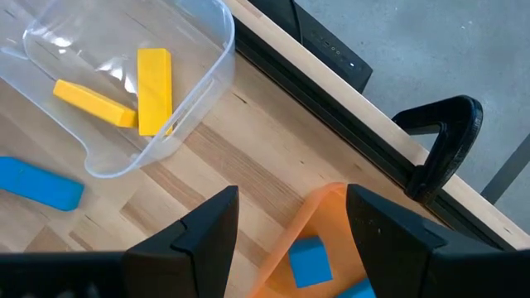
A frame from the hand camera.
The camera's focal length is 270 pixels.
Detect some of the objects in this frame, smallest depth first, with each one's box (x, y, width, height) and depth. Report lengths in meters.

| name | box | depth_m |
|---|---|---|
| yellow block | [53, 79, 84, 48] | 0.218 |
| black clamp handle | [393, 95, 90, 109] | 0.219 |
| blue block | [288, 237, 45, 51] | 0.220 |
| yellow block | [137, 49, 35, 87] | 0.231 |
| blue block | [0, 156, 84, 55] | 0.234 |
| orange plastic bin | [248, 183, 118, 115] | 0.251 |
| clear plastic bin | [0, 0, 234, 178] | 0.251 |
| black electronic device | [249, 0, 124, 93] | 0.611 |

